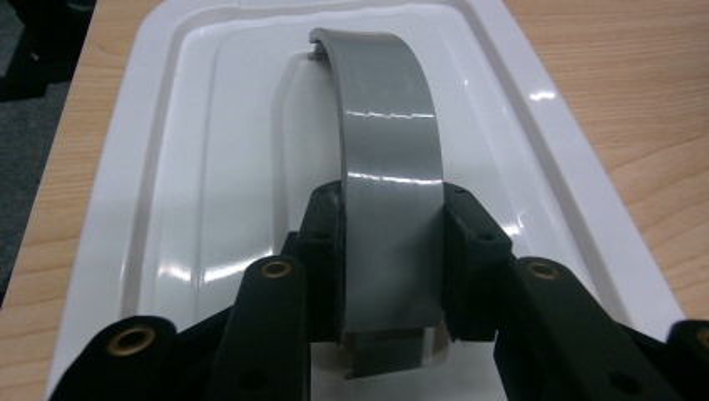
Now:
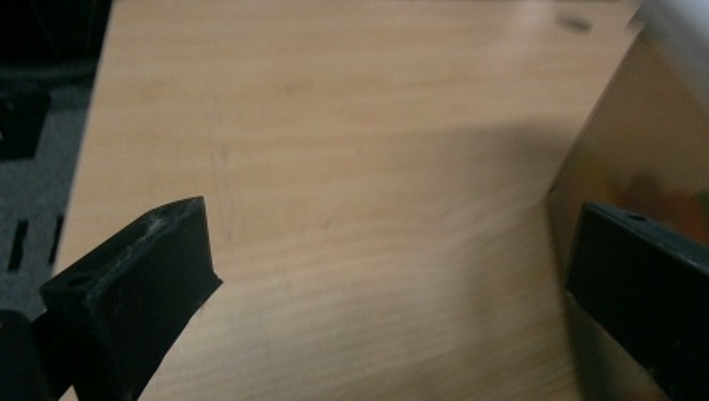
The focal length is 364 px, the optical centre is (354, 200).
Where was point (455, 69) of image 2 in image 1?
out of view
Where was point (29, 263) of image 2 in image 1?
hidden
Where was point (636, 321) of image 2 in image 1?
on the gripper
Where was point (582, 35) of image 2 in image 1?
out of view
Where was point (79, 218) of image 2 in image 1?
[67, 156]
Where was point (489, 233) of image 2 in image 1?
[679, 217]
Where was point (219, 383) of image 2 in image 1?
out of view
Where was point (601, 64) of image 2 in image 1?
out of view
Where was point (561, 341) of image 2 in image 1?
out of view
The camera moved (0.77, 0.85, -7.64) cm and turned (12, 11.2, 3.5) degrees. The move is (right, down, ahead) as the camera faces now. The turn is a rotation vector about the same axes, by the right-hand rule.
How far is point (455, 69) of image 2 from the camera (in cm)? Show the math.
Match in image 1: out of view, so can't triangulate
Depth ≈ 34.8 cm
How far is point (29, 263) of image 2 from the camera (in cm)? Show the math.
Match in image 1: hidden, so can't triangulate
Depth ≈ 85.6 cm
